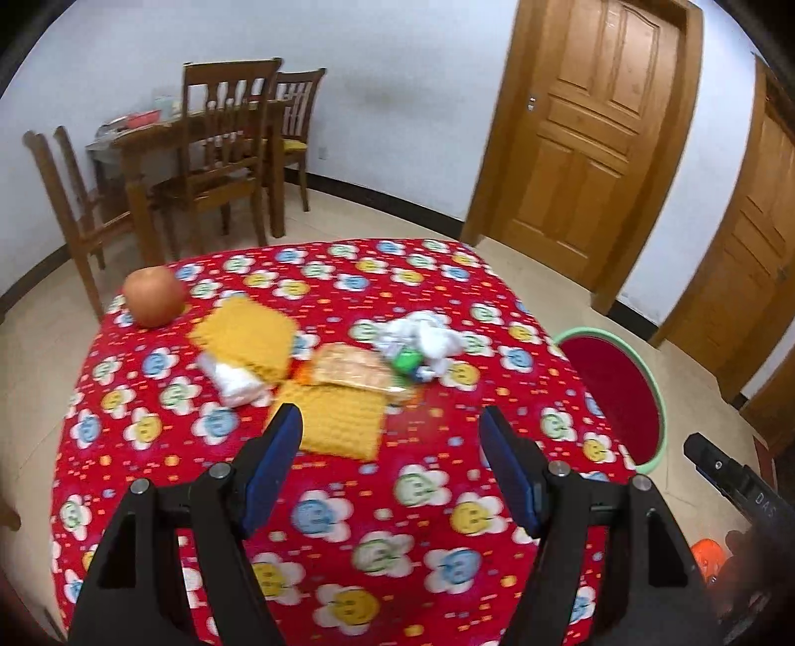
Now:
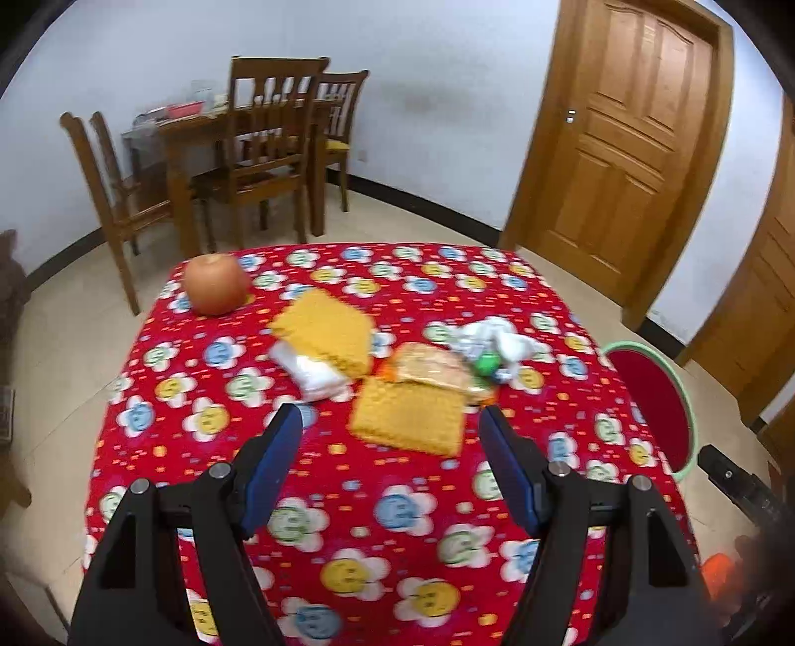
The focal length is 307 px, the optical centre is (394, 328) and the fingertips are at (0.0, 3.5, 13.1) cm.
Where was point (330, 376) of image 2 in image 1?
[247, 382]
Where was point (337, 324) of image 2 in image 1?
[256, 329]
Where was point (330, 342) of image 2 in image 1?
[246, 348]
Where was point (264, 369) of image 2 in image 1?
[193, 377]
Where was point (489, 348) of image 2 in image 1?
[409, 345]
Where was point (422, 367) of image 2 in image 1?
[339, 368]
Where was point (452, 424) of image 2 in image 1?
[369, 427]
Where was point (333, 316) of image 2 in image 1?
[252, 322]
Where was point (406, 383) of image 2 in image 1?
[323, 386]
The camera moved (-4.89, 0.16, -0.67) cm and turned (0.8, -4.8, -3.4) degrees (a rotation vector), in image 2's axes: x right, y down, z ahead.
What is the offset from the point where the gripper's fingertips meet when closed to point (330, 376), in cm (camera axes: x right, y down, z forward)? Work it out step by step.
Match in image 1: (247, 382)
Lens distortion: too large to triangulate
Estimated depth ≈ 23.0 cm
Right of the camera = (x - centre x) × depth / focal length = (330 - 394) × 23.0 / 307 = -4.8 cm
Down from the camera = (y - centre y) × depth / focal length = (376 - 328) × 23.0 / 307 = 3.6 cm
Offset = (right, down, depth) - fingertips = (-4.8, 3.6, 23.0) - (0.0, 3.5, 13.1) = (-4.8, 0.1, 9.9) cm
Between the fingers? no
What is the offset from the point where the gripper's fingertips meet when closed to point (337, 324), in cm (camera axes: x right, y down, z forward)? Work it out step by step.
Match in image 1: (256, 329)
Lens distortion: too large to triangulate
Estimated depth ≈ 26.1 cm
Right of the camera = (x - centre x) × depth / focal length = (337 - 394) × 26.1 / 307 = -4.8 cm
Down from the camera = (y - centre y) × depth / focal length = (324 - 328) × 26.1 / 307 = -0.3 cm
Offset = (right, down, depth) - fingertips = (-4.8, -0.3, 26.1) - (0.0, 3.5, 13.1) = (-4.8, -3.8, 13.0) cm
Between the fingers? no
